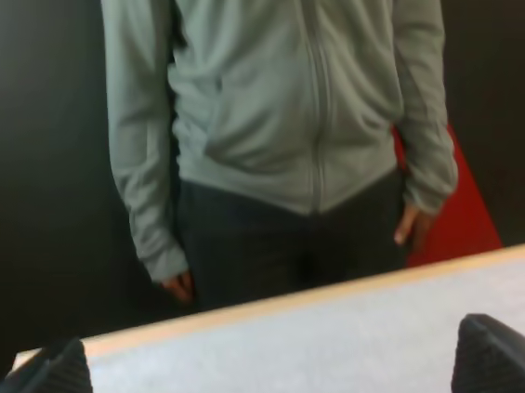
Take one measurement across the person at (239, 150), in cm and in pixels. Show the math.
Physical span ≈ 55.0 cm
Edges: (110, 157), (450, 139)
Apparent span = √((450 − 110)² + (157 − 139)²) = 340 px
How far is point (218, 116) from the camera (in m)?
0.79
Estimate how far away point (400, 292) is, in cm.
73.1
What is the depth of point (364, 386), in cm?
58.7
